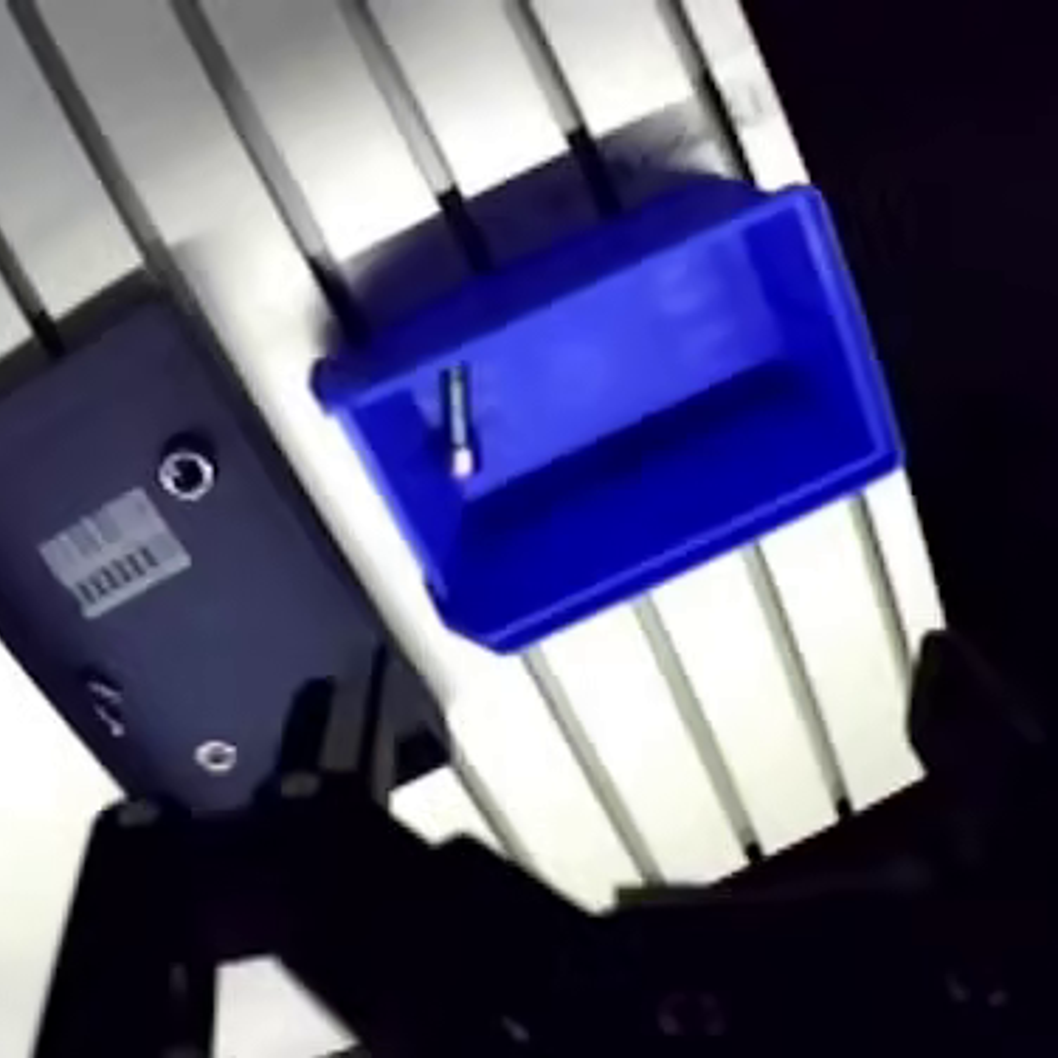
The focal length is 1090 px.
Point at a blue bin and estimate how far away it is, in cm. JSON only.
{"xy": [679, 417], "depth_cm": 40.1}
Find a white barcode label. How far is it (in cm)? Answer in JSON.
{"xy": [116, 555], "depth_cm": 39.8}
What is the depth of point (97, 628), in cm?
41.0
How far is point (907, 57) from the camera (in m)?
1.24
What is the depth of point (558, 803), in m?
0.47
